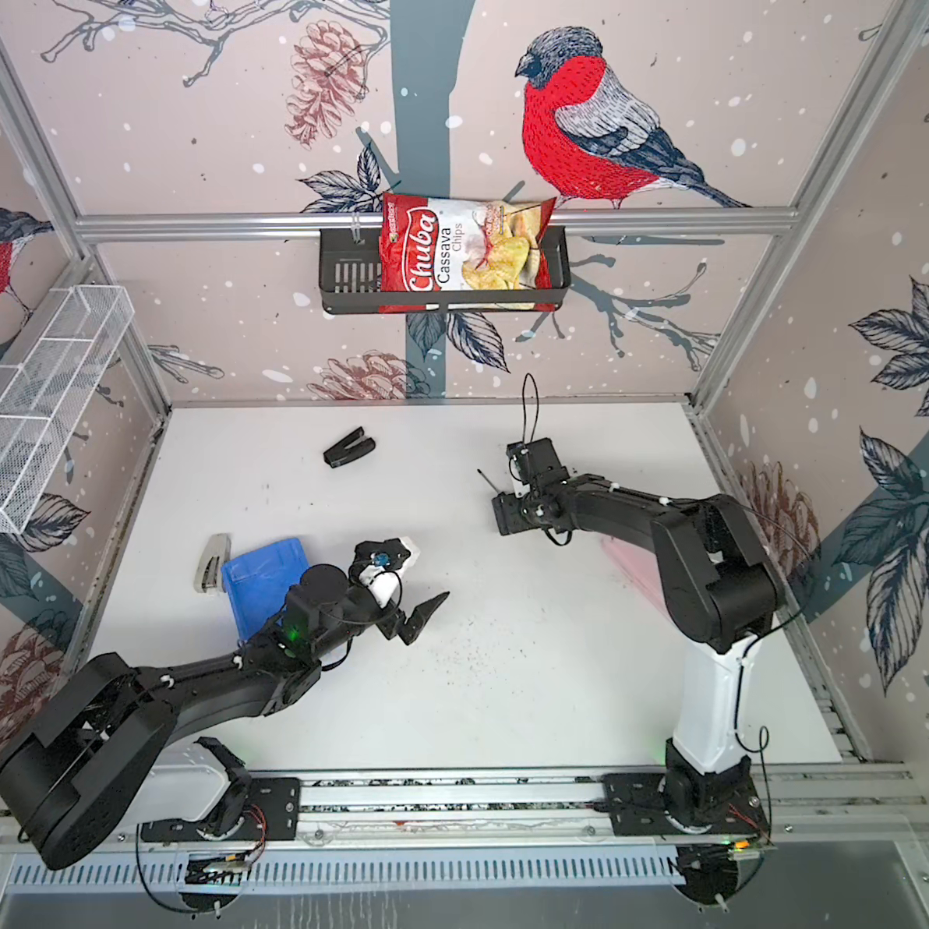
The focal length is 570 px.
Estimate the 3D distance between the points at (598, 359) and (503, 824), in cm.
87.0
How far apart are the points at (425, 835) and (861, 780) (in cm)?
60.4
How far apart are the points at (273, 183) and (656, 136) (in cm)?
60.6
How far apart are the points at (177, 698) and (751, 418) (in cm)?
111.3
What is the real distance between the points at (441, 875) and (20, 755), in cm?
52.6
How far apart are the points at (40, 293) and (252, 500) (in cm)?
48.6
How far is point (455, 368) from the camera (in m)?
1.225
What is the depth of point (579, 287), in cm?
107.5
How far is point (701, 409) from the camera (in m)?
1.267
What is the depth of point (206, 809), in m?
0.621
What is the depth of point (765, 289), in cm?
103.4
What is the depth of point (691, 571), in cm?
54.2
